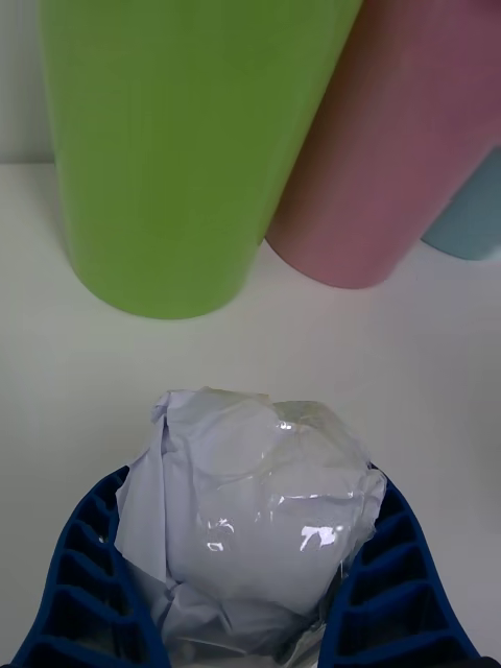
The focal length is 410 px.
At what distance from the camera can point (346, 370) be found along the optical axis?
33.5 cm

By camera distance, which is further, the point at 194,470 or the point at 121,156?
the point at 121,156

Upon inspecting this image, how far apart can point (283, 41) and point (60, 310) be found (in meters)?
0.23

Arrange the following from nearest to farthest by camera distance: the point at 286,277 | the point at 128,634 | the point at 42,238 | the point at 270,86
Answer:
the point at 128,634 < the point at 270,86 < the point at 42,238 < the point at 286,277

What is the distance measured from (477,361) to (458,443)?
10.1cm

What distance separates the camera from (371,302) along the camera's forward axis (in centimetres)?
39.5

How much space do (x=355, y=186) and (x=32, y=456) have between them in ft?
0.91

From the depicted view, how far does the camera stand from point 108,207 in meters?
0.23

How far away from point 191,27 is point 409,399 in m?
0.29

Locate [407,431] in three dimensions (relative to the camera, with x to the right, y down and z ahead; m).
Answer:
(0.121, 0.073, 0.313)

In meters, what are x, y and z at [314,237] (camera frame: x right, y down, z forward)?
(0.055, -0.082, 0.342)

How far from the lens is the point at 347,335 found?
36.0 cm

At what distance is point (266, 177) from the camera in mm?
227

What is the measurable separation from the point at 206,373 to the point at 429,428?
180 millimetres

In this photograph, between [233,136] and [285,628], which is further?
[233,136]

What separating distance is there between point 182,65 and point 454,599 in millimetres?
316

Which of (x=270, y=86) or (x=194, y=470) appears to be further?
(x=270, y=86)

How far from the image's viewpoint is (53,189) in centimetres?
36.6

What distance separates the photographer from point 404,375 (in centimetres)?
34.8

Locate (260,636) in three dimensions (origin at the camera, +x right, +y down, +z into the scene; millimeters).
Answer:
(3, 67, 90)

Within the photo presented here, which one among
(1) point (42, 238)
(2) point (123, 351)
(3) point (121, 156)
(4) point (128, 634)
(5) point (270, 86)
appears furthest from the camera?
(1) point (42, 238)

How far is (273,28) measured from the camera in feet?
0.51

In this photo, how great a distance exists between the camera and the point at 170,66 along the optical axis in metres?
0.16
